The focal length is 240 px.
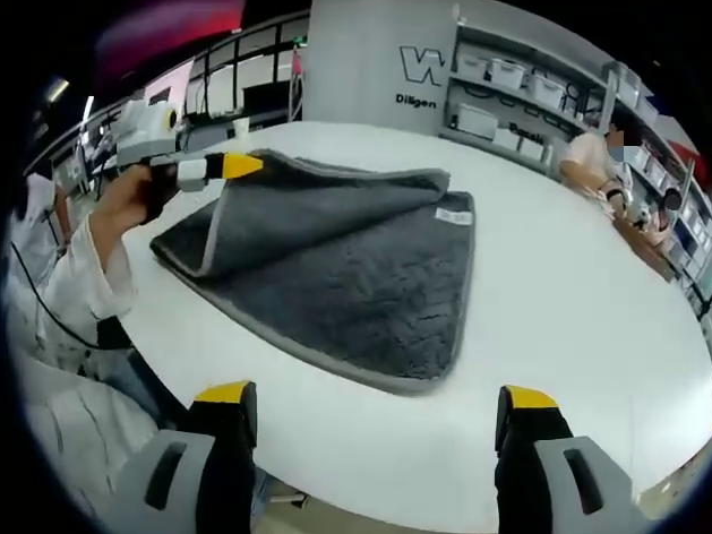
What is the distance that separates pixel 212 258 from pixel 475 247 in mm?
311

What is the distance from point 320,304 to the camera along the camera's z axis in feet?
0.635

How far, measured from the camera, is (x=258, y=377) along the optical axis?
15.0 centimetres

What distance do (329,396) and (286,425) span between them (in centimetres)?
3.7

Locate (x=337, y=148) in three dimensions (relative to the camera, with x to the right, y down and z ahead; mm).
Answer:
(-54, -332, 614)

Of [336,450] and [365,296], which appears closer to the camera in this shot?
[336,450]

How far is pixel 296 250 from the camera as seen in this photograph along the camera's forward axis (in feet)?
0.817

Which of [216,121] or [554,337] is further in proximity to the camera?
[216,121]

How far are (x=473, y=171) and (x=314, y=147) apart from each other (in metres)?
0.454

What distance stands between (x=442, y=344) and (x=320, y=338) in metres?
0.093

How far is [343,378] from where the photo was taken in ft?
0.511

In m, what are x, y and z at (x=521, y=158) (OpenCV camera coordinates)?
(1.691, -1.156, 1.876)

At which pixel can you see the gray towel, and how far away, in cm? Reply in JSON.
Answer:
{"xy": [334, 268], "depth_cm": 22.7}

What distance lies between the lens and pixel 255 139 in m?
0.779

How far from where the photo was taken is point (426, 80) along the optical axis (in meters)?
2.157

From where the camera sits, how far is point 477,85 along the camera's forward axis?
6.397ft

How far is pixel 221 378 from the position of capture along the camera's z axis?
145 millimetres

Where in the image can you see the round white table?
(583, 280)

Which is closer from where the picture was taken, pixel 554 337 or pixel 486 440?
pixel 486 440
